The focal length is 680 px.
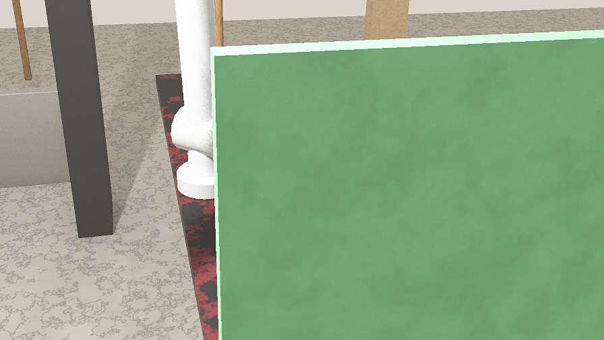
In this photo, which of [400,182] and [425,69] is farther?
[400,182]

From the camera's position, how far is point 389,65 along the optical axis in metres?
0.497

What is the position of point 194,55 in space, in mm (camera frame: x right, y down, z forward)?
(-170, -181, 1072)

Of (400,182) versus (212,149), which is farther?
(212,149)

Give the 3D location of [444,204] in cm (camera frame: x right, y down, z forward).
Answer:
(12.0, 2.9, 57.0)

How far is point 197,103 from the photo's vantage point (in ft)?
3.656

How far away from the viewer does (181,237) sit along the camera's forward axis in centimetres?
272.2

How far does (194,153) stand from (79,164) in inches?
59.98

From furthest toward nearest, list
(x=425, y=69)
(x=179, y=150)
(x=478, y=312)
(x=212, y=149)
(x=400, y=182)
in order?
(x=179, y=150) → (x=212, y=149) → (x=478, y=312) → (x=400, y=182) → (x=425, y=69)

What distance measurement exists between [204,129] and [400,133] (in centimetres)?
65.2

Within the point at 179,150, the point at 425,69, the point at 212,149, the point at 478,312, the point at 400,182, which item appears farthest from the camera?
the point at 179,150

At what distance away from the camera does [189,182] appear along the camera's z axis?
46.12 inches

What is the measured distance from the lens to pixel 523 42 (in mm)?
516

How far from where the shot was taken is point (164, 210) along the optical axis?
2901 mm

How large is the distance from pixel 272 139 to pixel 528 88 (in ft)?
0.687

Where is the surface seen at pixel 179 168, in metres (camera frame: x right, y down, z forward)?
(-0.219, -0.002, 1.209)

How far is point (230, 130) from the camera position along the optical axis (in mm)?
489

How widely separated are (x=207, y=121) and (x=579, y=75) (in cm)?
70.3

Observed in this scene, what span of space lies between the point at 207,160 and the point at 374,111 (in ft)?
2.276

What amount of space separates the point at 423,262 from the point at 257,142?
0.197m

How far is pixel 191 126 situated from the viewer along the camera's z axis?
1141mm

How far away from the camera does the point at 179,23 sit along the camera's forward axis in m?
1.056
